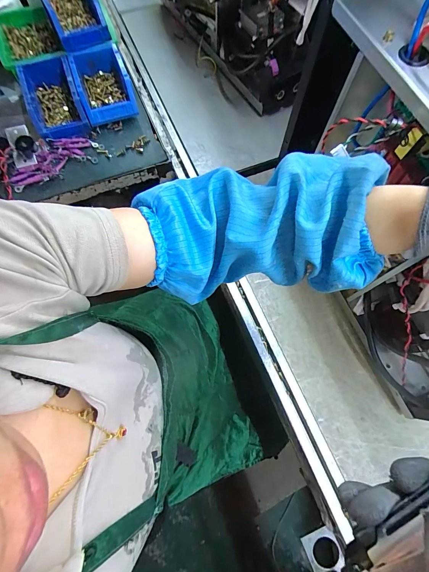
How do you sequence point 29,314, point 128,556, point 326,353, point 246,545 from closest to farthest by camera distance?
point 29,314 < point 128,556 < point 326,353 < point 246,545

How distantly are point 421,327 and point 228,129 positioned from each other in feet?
2.185

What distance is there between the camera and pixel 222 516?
103.2cm

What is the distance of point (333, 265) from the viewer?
21.1 centimetres

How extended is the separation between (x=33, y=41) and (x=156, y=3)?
41.6 cm

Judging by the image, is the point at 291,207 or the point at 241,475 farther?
the point at 241,475

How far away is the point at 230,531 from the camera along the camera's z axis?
3.372ft

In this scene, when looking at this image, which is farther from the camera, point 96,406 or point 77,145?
point 77,145

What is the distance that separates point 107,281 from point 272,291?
36.5 centimetres

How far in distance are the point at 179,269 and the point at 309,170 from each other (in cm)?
14.0

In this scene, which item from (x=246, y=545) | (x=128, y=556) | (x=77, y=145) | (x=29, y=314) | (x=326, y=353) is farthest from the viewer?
(x=246, y=545)

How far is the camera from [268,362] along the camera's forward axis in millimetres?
508

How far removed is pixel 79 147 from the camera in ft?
2.000

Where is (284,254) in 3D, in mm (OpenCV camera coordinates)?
(61, -28, 251)

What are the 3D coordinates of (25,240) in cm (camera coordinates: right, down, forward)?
(-12.7, -3.1, 19.2)

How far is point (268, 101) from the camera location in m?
0.690

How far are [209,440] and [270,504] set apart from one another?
60.5 cm

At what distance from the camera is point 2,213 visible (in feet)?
0.639

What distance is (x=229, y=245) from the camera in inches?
9.37

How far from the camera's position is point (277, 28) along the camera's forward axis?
647mm

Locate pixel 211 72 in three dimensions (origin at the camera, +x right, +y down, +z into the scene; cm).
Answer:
(-0.8, -54.1, 73.0)

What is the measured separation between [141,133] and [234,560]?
1341mm

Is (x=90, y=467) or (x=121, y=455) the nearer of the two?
(x=90, y=467)
